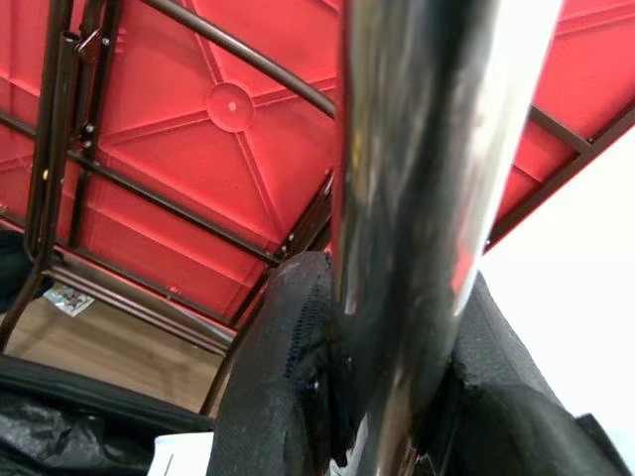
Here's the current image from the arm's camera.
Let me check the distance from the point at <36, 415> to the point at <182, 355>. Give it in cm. The distance is about 43.2 centimetres.
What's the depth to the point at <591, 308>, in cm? I'd estimate 70.7 centimetres.
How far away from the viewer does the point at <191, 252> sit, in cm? I'd estimate 69.4 centimetres.
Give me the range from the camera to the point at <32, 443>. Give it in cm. The camera is 48.1 centimetres from the point at <32, 443>.
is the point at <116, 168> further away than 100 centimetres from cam Nope
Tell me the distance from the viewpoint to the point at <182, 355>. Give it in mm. It's roughly 921 millimetres from the lens.
